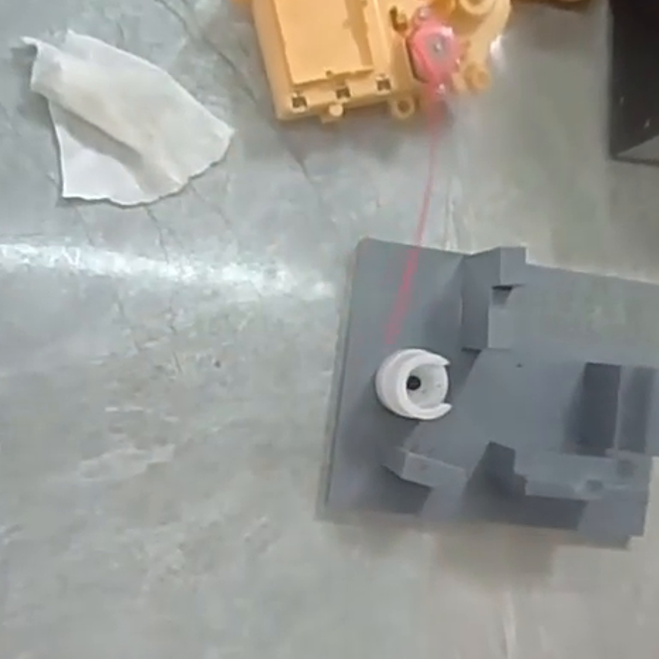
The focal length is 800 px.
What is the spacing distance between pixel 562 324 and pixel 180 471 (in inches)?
6.59

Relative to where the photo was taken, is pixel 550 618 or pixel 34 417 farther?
pixel 550 618

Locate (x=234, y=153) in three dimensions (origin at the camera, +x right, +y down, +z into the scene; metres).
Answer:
(-0.038, -0.071, 0.321)

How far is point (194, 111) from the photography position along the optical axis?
31.5cm

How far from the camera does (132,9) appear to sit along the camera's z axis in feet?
1.04

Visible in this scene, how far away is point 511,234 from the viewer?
34.2 cm

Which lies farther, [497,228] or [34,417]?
[497,228]

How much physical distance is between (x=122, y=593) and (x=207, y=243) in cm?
14.0

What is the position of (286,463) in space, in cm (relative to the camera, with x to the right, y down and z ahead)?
(-1.7, 5.4, 32.1)

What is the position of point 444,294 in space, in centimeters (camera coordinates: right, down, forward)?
(4.7, -1.4, 32.3)

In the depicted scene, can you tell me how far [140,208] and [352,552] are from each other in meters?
0.16

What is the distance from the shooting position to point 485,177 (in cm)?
34.0

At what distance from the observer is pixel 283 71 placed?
29.8 centimetres

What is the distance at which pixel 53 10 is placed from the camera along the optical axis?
311 mm

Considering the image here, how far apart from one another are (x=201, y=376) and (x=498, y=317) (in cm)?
11.8

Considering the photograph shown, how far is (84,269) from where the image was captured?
12.19 inches

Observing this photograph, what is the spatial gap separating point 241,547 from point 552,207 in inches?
7.66

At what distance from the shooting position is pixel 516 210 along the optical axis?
342mm

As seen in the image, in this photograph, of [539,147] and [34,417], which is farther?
[539,147]

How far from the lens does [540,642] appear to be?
0.34 m

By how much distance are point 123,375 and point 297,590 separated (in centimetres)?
11.1
